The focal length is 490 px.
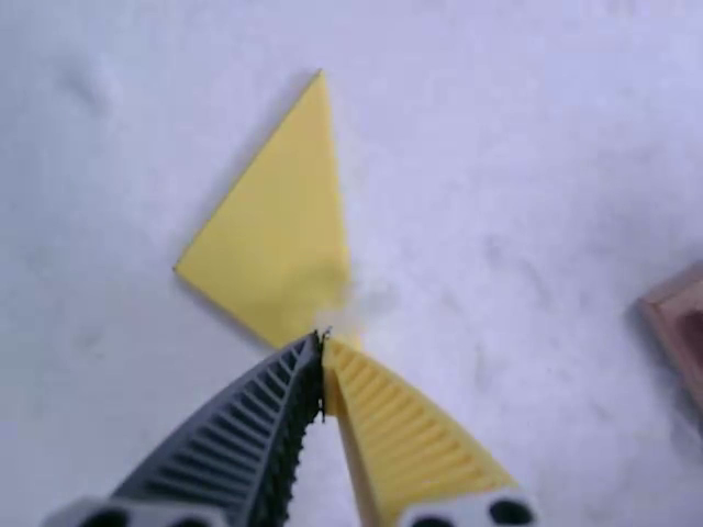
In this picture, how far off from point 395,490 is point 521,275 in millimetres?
84

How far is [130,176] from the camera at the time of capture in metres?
0.14

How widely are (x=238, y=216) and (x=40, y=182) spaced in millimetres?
59

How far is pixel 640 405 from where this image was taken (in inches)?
5.96

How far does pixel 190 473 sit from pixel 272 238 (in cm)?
7.0

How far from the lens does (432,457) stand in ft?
0.30

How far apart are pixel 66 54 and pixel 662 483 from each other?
21.8 centimetres

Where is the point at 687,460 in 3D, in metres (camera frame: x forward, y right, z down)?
(0.153, 0.104, 0.061)

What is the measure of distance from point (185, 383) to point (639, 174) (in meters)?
0.15

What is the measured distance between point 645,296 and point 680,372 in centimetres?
2.6

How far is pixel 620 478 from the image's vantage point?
15.4 centimetres

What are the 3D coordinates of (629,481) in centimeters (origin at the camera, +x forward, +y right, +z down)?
(15.4, 8.6, 6.7)

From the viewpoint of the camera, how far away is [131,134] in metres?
0.14

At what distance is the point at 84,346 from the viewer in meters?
0.15

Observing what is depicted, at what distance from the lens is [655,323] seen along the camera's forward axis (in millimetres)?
148

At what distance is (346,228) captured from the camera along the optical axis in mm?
145

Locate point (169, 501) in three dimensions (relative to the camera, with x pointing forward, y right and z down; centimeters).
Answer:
(7.9, -2.9, 3.7)

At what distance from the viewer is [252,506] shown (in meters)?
0.08
